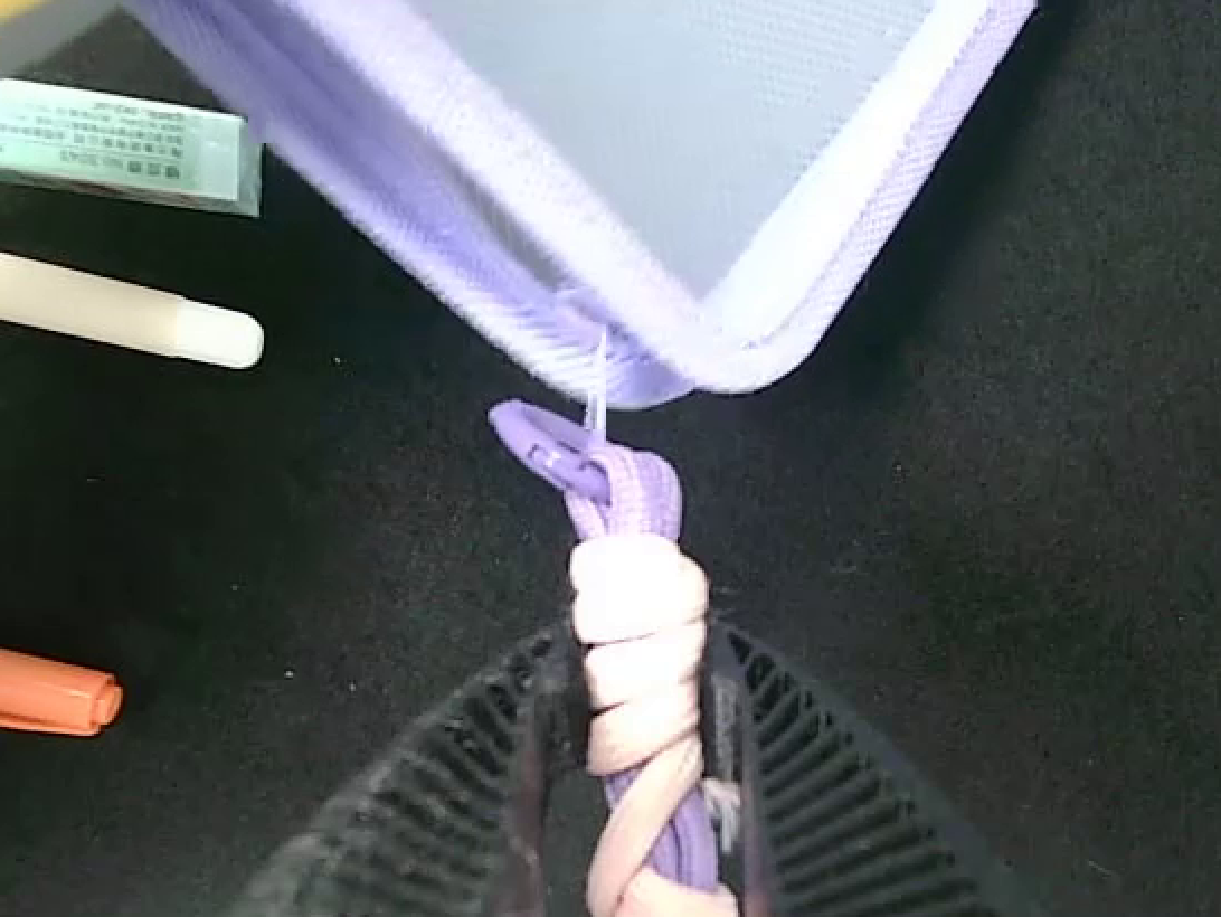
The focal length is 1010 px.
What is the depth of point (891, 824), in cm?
9.7
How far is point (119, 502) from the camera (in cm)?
20.8
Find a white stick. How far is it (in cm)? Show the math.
Location: (39, 296)
Edge pixels: (119, 345), (134, 285)
Size in pixels = √((134 − 119)² + (345 − 285)²) = 62 px
True size ≈ 1.2 cm
Distance = focal length × true size ÷ size in pixels = 1010 × 1.2 ÷ 62 = 19.5 cm
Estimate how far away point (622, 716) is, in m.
0.121
